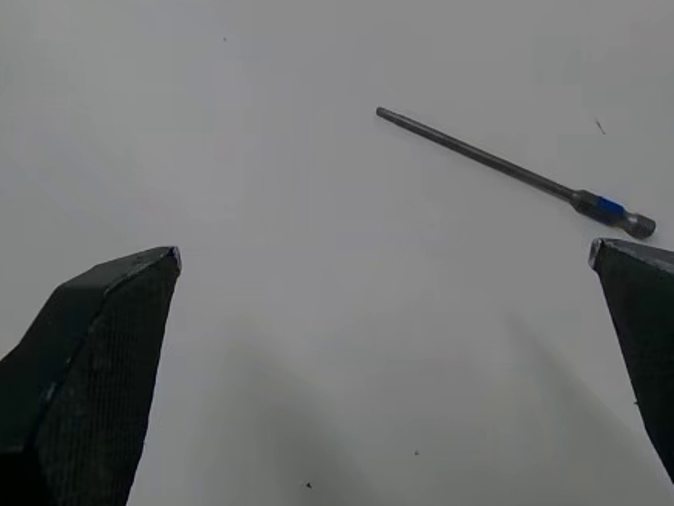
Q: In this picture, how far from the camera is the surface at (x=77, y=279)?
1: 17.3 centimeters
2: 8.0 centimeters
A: 2
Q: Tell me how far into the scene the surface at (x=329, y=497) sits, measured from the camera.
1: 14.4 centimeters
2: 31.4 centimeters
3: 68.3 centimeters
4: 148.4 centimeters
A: 1
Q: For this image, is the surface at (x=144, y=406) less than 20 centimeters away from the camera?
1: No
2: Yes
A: 2
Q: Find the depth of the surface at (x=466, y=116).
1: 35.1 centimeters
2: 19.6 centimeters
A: 2
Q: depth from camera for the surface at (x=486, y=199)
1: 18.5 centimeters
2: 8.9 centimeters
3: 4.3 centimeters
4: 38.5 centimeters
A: 1
